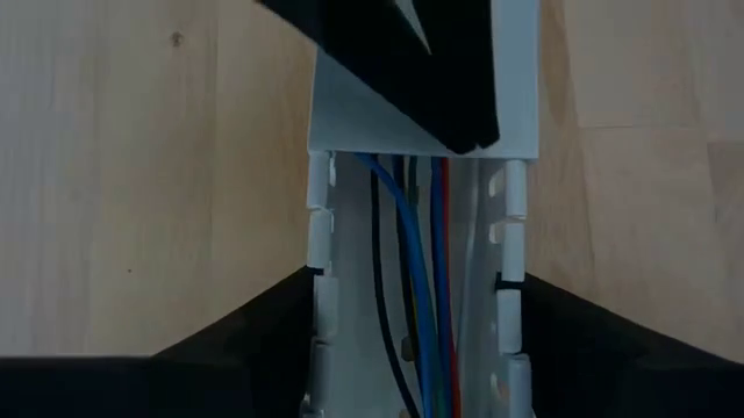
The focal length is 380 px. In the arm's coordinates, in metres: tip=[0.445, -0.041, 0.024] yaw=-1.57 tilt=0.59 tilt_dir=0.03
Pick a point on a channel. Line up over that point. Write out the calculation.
Channel: pixel (320, 232)
Where the gripper would land: (409, 278)
Gap right in the image ≈ -0.023 m
Gap up in the image ≈ 0.010 m
Image right, in the arm's axes = (cos(yaw), sin(yaw)) = (cos(-1.57), sin(-1.57)) = (0.001, -1.000)
Image up, in the arm's axes = (-sin(yaw), cos(yaw)) = (1.000, 0.001)
Move = gap right × image right + gap up × image up = -0.023 × (0.001, -1.000) + 0.010 × (1.000, 0.001) = (0.010, 0.023) m
New position = tip + move = (0.445, -0.041) + (0.010, 0.023) = (0.455, -0.018) m
Length of the move = √(0.010² + 0.023²) = 0.025 m
Already lined up (within 0.02 m)? 0.025 ≥ 0.02, so no
